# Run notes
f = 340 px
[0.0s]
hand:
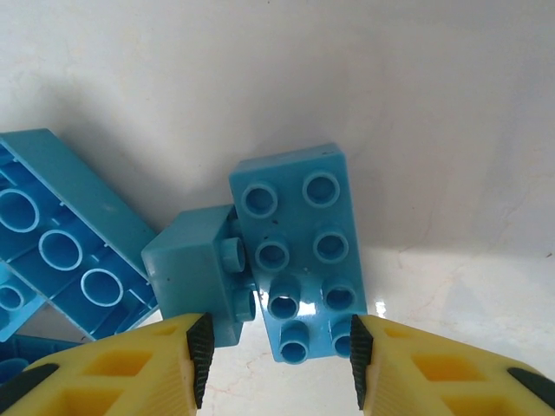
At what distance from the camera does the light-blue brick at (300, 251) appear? 9.6 centimeters
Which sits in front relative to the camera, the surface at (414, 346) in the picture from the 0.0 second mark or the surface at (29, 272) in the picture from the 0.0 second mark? The surface at (414, 346) in the picture from the 0.0 second mark
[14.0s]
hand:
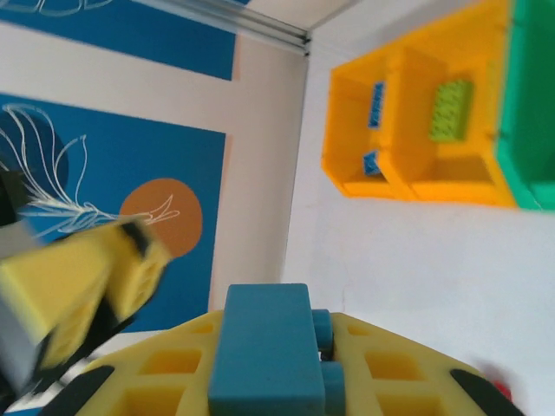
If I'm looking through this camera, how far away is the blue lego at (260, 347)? 6.4 centimeters
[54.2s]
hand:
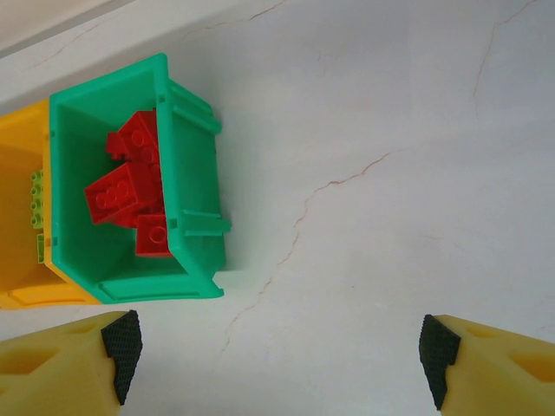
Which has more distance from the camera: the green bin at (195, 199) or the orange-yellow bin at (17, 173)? The orange-yellow bin
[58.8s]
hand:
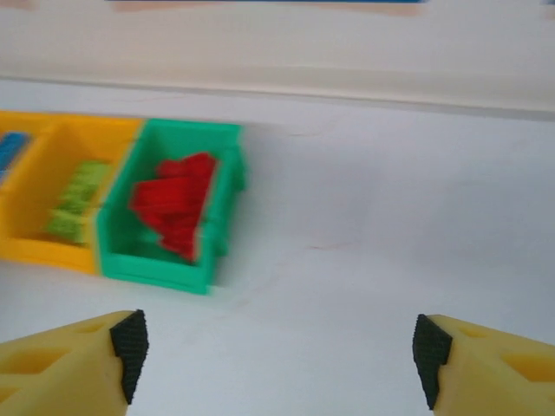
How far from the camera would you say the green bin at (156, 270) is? 33.8 centimeters
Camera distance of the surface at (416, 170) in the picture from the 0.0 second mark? 10.6 centimeters
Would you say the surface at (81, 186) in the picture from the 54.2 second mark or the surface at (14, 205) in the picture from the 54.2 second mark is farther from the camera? The surface at (14, 205) in the picture from the 54.2 second mark
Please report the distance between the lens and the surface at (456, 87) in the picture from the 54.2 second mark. 23.8 centimeters
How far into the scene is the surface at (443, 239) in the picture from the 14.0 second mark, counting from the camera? 39.0 centimeters
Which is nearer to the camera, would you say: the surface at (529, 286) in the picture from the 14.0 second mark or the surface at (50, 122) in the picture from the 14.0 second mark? The surface at (529, 286) in the picture from the 14.0 second mark
